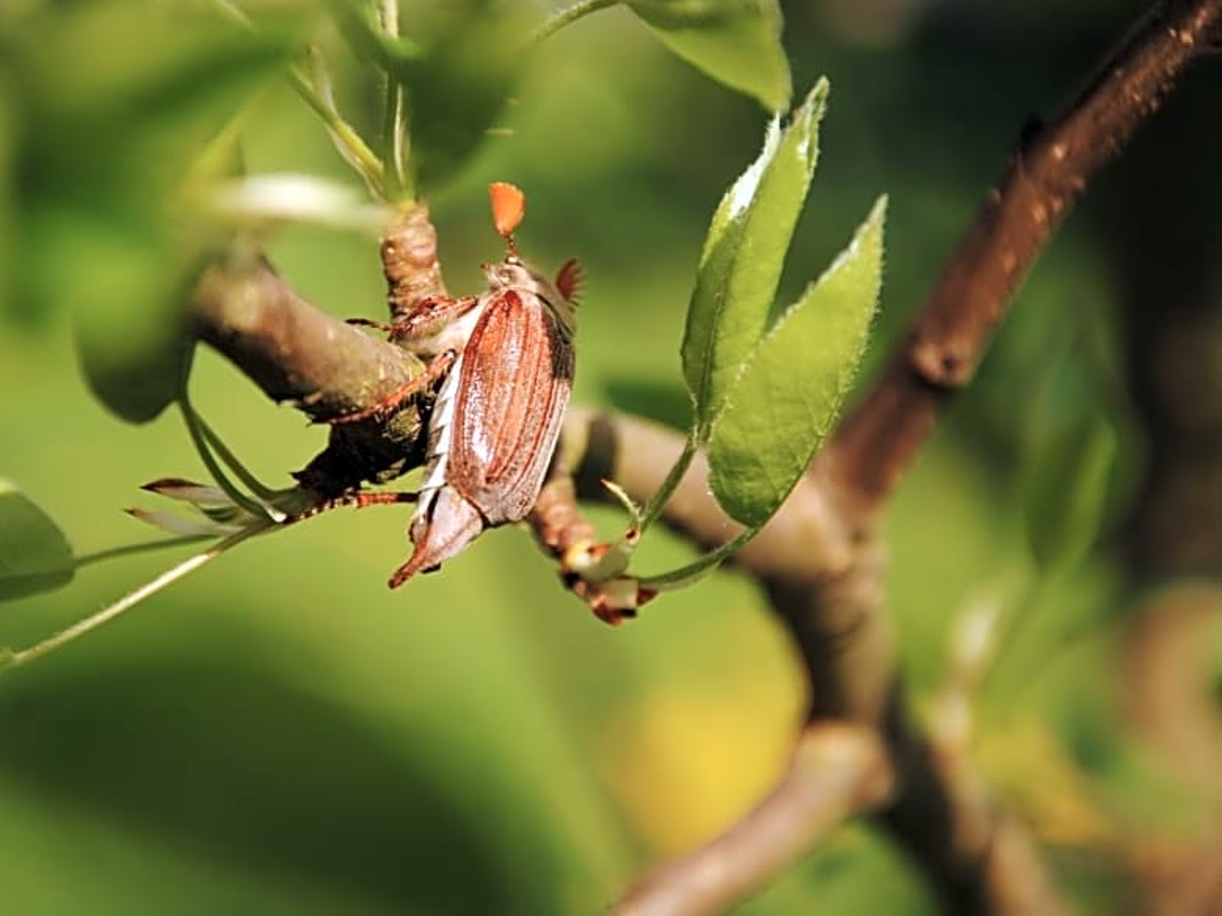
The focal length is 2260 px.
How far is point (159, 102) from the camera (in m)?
0.127
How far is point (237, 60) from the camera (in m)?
0.131
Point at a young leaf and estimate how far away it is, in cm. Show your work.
Position in the image: (745, 259)
Edges: (695, 428), (821, 80)
Size in the image = √((821 - 695)² + (428 - 80)²) = 370 px
True size ≈ 2.9 cm
Depth = focal length × true size / size in the image = 2260 × 2.9 / 370 = 17.7 cm
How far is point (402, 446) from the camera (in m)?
0.189
